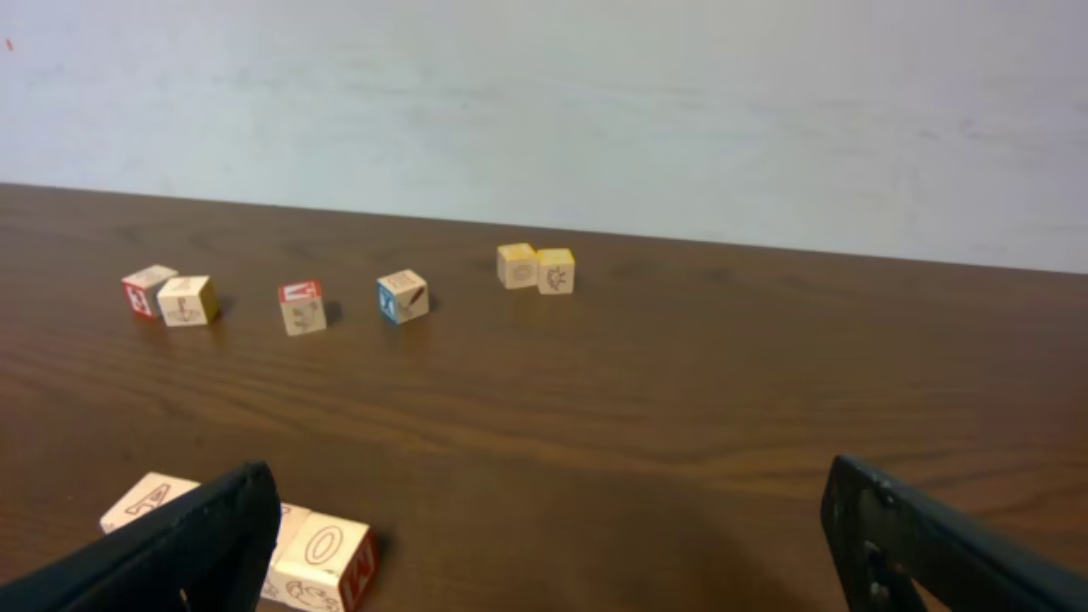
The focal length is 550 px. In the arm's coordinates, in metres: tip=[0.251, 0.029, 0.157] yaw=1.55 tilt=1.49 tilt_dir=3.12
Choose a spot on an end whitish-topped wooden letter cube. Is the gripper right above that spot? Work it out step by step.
End whitish-topped wooden letter cube: at (187, 298)
Spot straight below the gripper: below the picture
Gap right in the picture ≈ -0.268 m
Gap up in the picture ≈ 0.299 m
Picture right, in the arm's axes = (cos(yaw), sin(yaw)) = (cos(1.55), sin(1.55)) = (0.021, 1.000)
Picture up, in the arm's axes = (-sin(yaw), cos(yaw)) = (-1.000, 0.021)
Move = gap right × picture right + gap up × picture up = -0.268 × (0.021, 1.000) + 0.299 × (-1.000, 0.021) = (-0.305, -0.262) m
Target = tip + move = (0.251, 0.029) + (-0.305, -0.262) = (-0.054, -0.233) m
Length of the move = √((-0.305)² + (-0.262)²) = 0.402 m
Lined up (within 0.02 m)? 0.402 ≥ 0.02, so no
